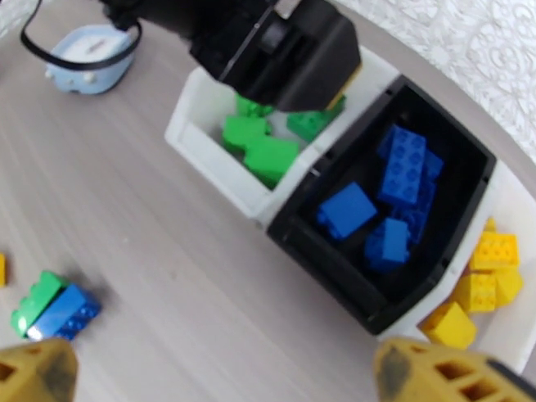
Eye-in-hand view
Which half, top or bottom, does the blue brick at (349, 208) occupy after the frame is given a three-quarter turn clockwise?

Top.

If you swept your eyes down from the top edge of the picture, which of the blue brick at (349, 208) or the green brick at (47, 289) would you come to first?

The blue brick.

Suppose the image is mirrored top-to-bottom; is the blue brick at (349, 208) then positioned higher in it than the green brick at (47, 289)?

No.

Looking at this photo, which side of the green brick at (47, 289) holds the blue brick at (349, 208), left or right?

Right.

